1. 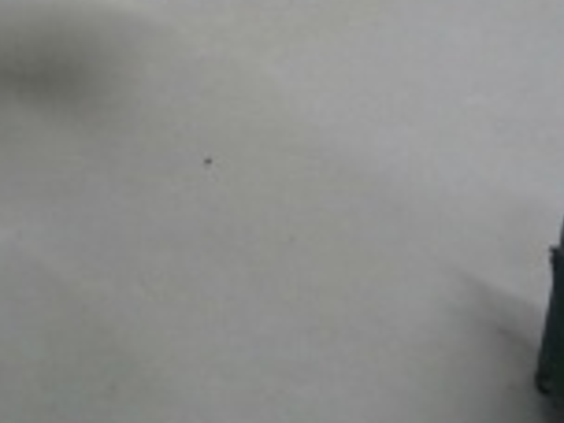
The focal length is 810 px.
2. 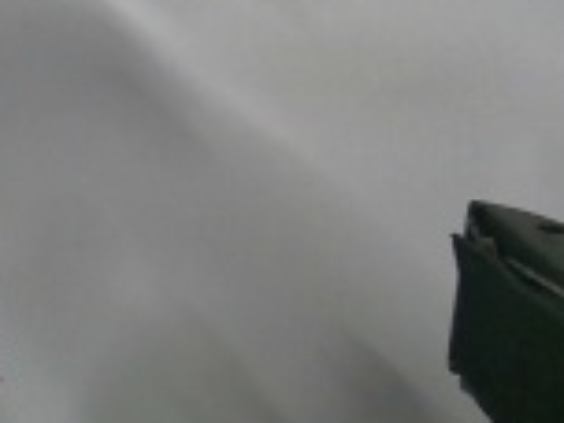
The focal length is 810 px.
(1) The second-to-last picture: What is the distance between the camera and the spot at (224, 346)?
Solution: 10.4 cm
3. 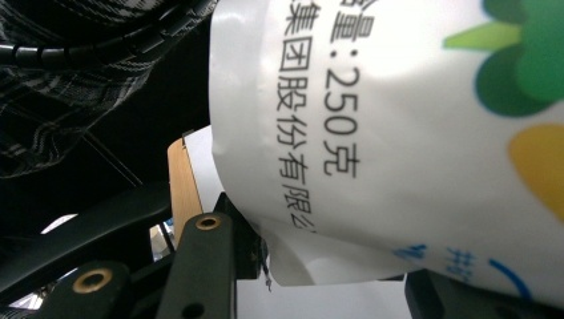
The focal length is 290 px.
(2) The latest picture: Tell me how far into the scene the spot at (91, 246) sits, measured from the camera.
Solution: 35.4 cm
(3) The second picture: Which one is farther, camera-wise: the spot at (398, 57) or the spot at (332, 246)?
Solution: The spot at (398, 57)
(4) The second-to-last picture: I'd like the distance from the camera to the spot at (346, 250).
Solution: 14.0 cm
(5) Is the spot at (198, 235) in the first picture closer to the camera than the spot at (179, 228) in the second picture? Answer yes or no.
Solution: Yes
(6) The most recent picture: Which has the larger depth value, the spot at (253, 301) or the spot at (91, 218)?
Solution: The spot at (91, 218)
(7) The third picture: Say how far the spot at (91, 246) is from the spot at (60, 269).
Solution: 4.3 cm
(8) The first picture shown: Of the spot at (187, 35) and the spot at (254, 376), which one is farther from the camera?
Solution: The spot at (187, 35)
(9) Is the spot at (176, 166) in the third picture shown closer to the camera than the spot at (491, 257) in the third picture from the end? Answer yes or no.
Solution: No
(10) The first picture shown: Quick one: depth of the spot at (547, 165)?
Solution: 12.5 cm
